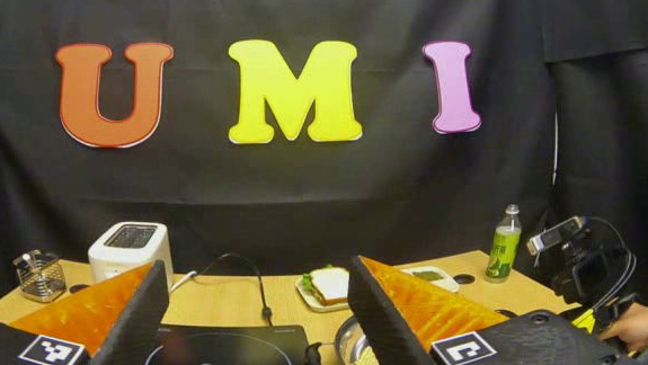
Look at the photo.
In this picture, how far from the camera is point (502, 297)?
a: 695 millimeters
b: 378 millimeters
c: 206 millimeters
a: 695 millimeters
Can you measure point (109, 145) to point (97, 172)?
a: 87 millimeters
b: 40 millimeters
a: 87 millimeters
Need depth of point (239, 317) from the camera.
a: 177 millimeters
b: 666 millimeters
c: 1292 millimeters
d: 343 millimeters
b: 666 millimeters
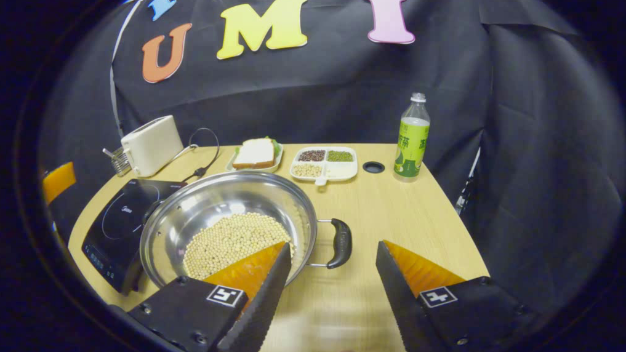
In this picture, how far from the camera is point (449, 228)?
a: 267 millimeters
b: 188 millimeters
a: 267 millimeters
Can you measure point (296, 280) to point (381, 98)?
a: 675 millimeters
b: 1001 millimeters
a: 675 millimeters
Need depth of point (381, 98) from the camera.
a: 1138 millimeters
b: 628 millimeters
b: 628 millimeters
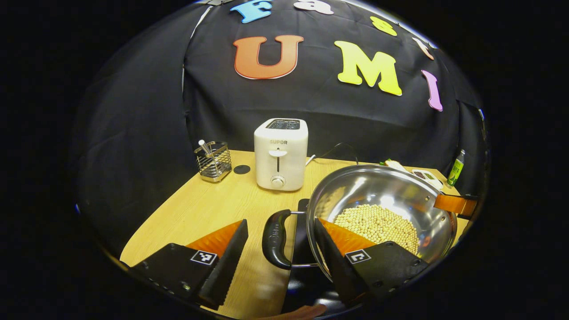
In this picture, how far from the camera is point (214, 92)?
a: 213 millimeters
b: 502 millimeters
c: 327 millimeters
b: 502 millimeters
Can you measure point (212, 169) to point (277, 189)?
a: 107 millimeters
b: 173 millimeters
b: 173 millimeters
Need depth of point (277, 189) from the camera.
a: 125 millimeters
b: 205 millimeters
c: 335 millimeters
c: 335 millimeters
